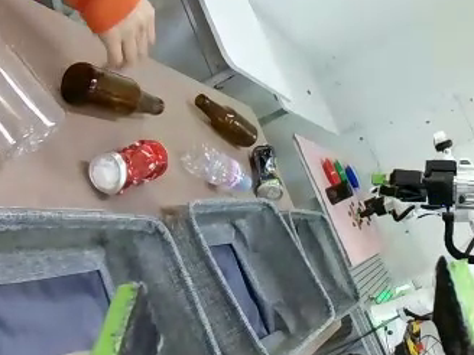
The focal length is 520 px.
To fit around the red can, the fingers should spread 4.5 cm.
The distance between the lens and the red can is 60.3 cm.
